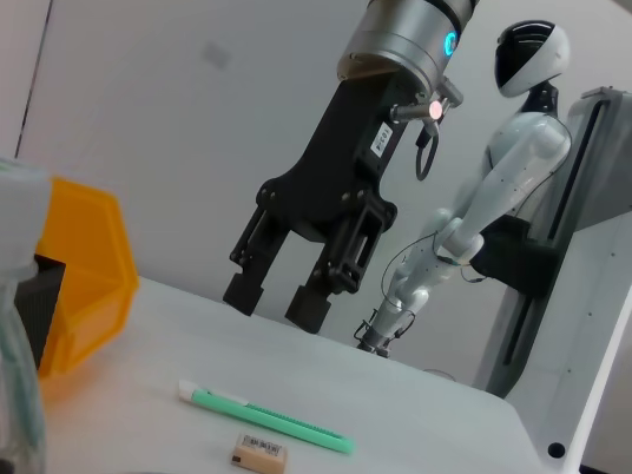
> is the small tan eraser at <263, 456> over 1.9 inches wide
Yes or no?
no
